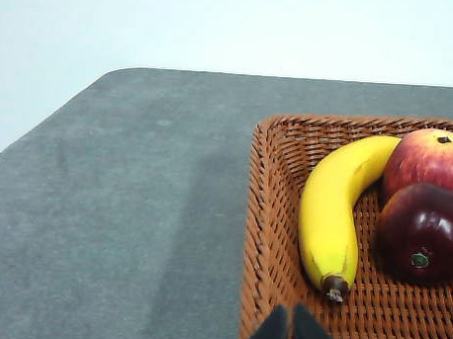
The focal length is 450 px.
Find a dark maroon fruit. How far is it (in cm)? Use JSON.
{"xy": [428, 238], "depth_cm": 27.0}
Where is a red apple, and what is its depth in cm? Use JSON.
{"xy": [437, 157], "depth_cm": 31.5}
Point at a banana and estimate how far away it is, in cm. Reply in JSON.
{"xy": [336, 182], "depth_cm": 31.9}
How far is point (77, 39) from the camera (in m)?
0.661
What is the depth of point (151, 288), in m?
0.291
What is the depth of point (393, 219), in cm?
28.4
